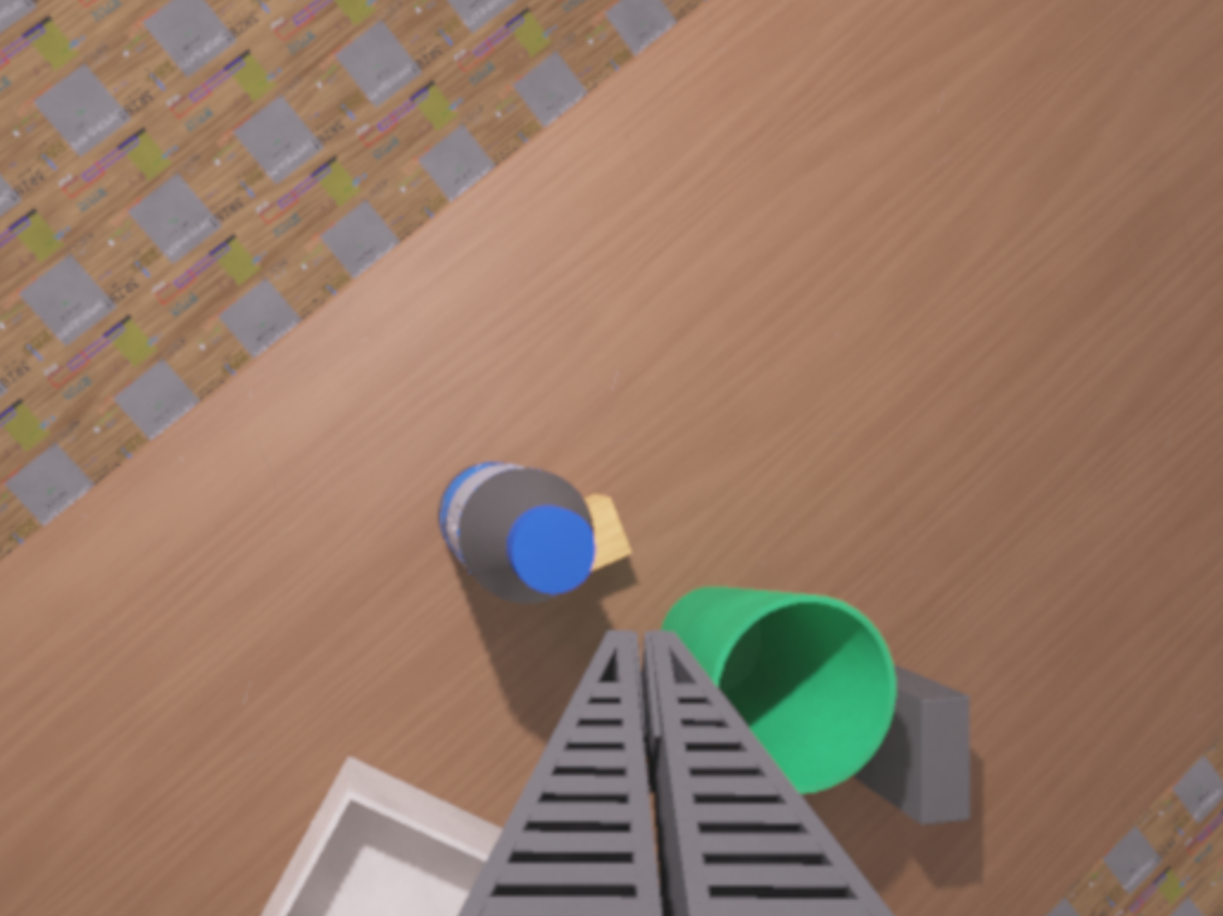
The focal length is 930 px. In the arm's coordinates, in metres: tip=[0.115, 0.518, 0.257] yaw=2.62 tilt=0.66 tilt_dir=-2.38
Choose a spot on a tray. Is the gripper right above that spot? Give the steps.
Tray: at (372, 893)
Spot straight below the gripper: (432, 497)
Gap right in the picture ≈ -0.032 m
Gap up in the picture ≈ -0.202 m
Picture right, in the arm's axes = (cos(yaw), sin(yaw)) = (cos(2.62), sin(2.62)) = (-0.867, 0.498)
Picture up, in the arm's axes = (-sin(yaw), cos(yaw)) = (-0.498, -0.867)
Move = gap right × picture right + gap up × picture up = -0.032 × (-0.867, 0.498) + (-0.202) × (-0.498, -0.867) = (0.128, 0.159) m
Goal = tip + move = (0.115, 0.518) + (0.128, 0.159) = (0.243, 0.677) m
Length of the move = √(0.128² + 0.159²) = 0.204 m
Lined up (within 0.02 m)? 0.204 ≥ 0.02, so no
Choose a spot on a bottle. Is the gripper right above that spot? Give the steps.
Bottle: at (534, 541)
Spot straight below the gripper: (432, 497)
Gap right in the picture ≈ 0.023 m
Gap up in the picture ≈ -0.005 m
Picture right, in the arm's axes = (cos(yaw), sin(yaw)) = (cos(2.62), sin(2.62)) = (-0.867, 0.498)
Picture up, in the arm's axes = (-sin(yaw), cos(yaw)) = (-0.498, -0.867)
Move = gap right × picture right + gap up × picture up = 0.023 × (-0.867, 0.498) + (-0.005) × (-0.498, -0.867) = (-0.017, 0.016) m
Goal = tip + move = (0.115, 0.518) + (-0.017, 0.016) = (0.098, 0.534) m
Length of the move = √((-0.017)² + 0.016²) = 0.023 m
Lined up (within 0.02 m)? 0.023 ≥ 0.02, so no
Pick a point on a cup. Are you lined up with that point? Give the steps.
Cup: at (793, 674)
Spot straight below the gripper: (432, 497)
Gap right in the picture ≈ 0.183 m
Gap up in the picture ≈ -0.091 m
Picture right, in the arm's axes = (cos(yaw), sin(yaw)) = (cos(2.62), sin(2.62)) = (-0.867, 0.498)
Picture up, in the arm's axes = (-sin(yaw), cos(yaw)) = (-0.498, -0.867)
Move = gap right × picture right + gap up × picture up = 0.183 × (-0.867, 0.498) + (-0.091) × (-0.498, -0.867) = (-0.113, 0.170) m
Goal = tip + move = (0.115, 0.518) + (-0.113, 0.170) = (0.002, 0.688) m
Length of the move = √((-0.113)² + 0.170²) = 0.204 m
Lined up (within 0.02 m)? 0.204 ≥ 0.02, so no
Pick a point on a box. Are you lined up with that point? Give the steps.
Box: at (924, 753)
Spot straight below the gripper: (432, 497)
Gap right in the picture ≈ 0.238 m
Gap up in the picture ≈ -0.126 m
Picture right, in the arm's axes = (cos(yaw), sin(yaw)) = (cos(2.62), sin(2.62)) = (-0.867, 0.498)
Picture up, in the arm's axes = (-sin(yaw), cos(yaw)) = (-0.498, -0.867)
Move = gap right × picture right + gap up × picture up = 0.238 × (-0.867, 0.498) + (-0.126) × (-0.498, -0.867) = (-0.144, 0.228) m
Goal = tip + move = (0.115, 0.518) + (-0.144, 0.228) = (-0.029, 0.746) m
Length of the move = √((-0.144)² + 0.228²) = 0.270 m
Lined up (within 0.02 m)? 0.270 ≥ 0.02, so no
